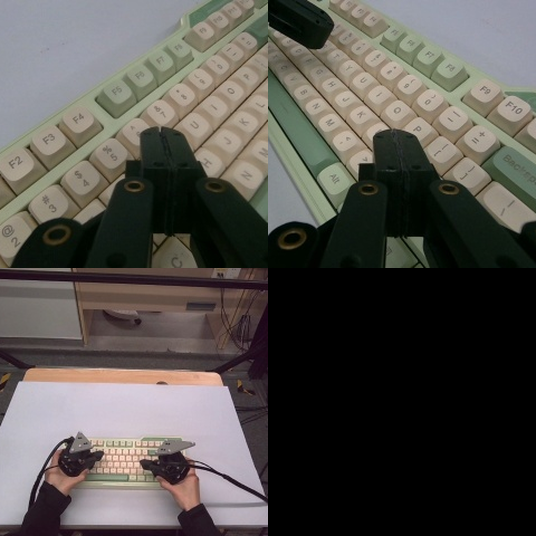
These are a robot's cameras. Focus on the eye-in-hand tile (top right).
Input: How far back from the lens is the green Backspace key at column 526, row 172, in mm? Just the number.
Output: 124
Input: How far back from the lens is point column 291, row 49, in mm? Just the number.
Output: 196
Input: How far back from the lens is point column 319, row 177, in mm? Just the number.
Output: 132
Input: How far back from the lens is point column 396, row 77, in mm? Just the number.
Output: 164
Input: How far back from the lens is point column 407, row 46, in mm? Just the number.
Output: 178
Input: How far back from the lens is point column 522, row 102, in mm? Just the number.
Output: 144
